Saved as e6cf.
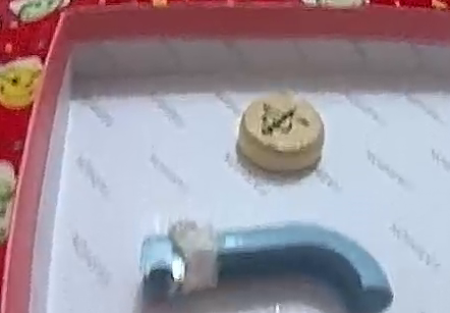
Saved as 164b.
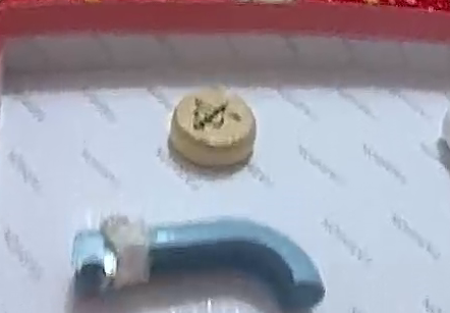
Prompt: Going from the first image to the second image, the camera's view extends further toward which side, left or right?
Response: Right

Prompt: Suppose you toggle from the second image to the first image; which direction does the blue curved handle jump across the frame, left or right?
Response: Right

